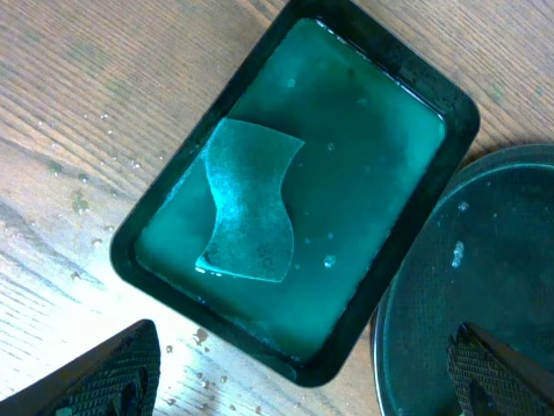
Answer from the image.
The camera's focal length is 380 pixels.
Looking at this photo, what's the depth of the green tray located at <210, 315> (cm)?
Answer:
The scene depth at the green tray located at <210, 315> is 29.2 centimetres.
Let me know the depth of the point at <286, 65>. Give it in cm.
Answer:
Looking through the camera, the point at <286, 65> is about 32.4 centimetres away.
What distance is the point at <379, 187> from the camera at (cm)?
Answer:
The point at <379, 187> sits 32.9 centimetres from the camera.
